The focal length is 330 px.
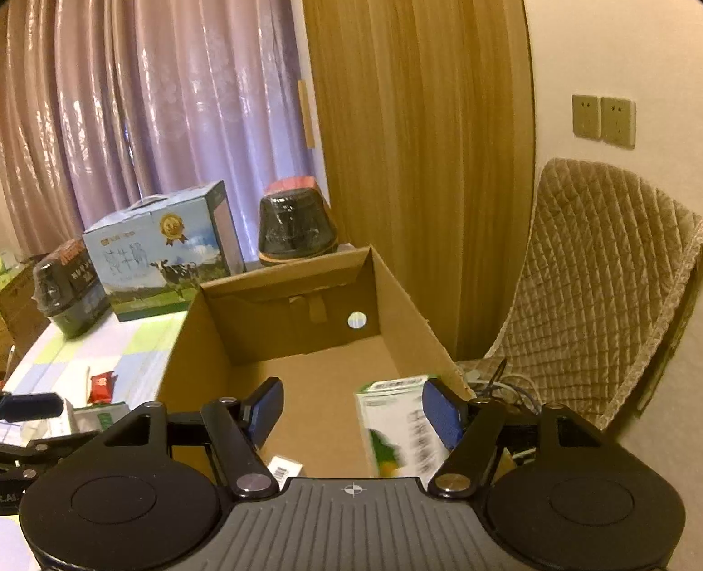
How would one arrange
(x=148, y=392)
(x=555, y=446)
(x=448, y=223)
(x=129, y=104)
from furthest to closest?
(x=129, y=104) > (x=448, y=223) > (x=148, y=392) > (x=555, y=446)

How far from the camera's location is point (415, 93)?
1.984 ft

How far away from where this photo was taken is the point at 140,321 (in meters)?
0.57

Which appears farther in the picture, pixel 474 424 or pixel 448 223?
pixel 448 223

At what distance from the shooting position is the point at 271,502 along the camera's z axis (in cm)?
5.0

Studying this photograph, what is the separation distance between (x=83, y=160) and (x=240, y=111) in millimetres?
826

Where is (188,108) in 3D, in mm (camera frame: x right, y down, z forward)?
(-707, -784, 1221)

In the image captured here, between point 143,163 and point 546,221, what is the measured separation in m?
1.53

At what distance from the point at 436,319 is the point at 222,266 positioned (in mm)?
571

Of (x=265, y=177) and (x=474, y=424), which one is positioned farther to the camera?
(x=265, y=177)

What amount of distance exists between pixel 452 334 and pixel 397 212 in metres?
0.40

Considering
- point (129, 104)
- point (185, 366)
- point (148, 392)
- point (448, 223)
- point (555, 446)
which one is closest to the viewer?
point (555, 446)

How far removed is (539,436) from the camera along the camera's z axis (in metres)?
0.07

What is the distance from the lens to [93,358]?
1.569 feet

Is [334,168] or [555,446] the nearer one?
[555,446]

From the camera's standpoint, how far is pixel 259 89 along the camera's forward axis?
1208 mm

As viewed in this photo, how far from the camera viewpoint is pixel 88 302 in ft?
1.82

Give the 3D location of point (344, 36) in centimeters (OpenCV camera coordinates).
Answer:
(-1.4, -48.7, 53.2)

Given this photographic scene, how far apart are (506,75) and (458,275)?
51.0 centimetres

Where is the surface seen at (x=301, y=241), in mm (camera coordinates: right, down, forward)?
(-73, -64, 493)

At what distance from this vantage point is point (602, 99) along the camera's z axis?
1.398 feet

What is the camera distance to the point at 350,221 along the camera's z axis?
2.365 ft

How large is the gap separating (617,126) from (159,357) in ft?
2.86
